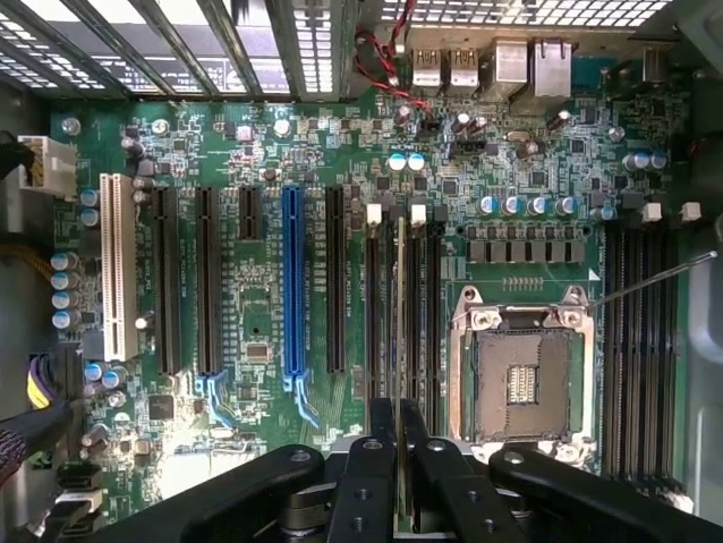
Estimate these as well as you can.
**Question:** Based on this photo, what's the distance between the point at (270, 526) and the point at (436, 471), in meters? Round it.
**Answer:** Taking depth into account, the point at (270, 526) and the point at (436, 471) are 0.04 m apart.

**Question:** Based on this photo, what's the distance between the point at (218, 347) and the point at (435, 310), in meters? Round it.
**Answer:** Taking depth into account, the point at (218, 347) and the point at (435, 310) are 0.11 m apart.

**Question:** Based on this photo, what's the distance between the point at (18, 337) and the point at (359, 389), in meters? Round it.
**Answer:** Taking depth into account, the point at (18, 337) and the point at (359, 389) are 0.16 m apart.

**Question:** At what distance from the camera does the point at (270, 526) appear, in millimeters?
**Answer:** Measured from the camera, the point at (270, 526) is 93 mm away.

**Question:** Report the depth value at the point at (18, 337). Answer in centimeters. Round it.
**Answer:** In this image, the depth of the point at (18, 337) is roughly 20 cm.

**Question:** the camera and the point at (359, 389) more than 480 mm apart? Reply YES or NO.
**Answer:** NO

